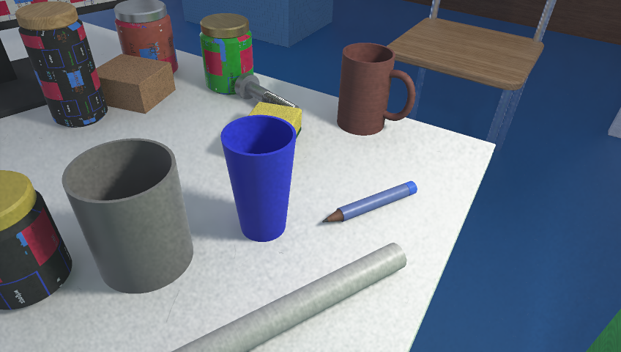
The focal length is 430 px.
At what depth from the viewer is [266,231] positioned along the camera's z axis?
16.20 inches

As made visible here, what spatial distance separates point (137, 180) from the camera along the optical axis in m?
0.395

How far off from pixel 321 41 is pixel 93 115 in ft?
7.392

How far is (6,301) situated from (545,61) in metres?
2.837

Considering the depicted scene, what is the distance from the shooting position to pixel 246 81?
0.628 m

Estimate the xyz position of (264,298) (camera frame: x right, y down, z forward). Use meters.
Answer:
(-0.040, 0.106, 0.370)

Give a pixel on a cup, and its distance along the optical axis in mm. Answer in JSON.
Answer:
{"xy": [260, 172], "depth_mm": 358}

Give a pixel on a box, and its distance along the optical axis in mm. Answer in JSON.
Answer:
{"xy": [135, 82], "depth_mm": 582}

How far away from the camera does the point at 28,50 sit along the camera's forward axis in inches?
19.93

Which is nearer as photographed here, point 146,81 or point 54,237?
point 54,237

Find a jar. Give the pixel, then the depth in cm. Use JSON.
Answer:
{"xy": [62, 62], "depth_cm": 51.4}

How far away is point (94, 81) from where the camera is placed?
55.8cm

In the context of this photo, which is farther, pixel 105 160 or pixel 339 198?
pixel 339 198

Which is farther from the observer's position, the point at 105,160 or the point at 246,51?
the point at 246,51

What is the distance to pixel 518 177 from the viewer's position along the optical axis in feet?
5.358

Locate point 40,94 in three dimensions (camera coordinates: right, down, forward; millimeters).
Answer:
(-390, -117, 618)

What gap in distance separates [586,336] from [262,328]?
3.706 ft

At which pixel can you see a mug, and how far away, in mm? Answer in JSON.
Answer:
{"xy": [135, 225], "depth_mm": 324}

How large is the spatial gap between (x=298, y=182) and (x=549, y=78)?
234.0cm

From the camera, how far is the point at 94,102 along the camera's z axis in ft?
1.849

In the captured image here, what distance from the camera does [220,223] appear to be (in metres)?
0.441
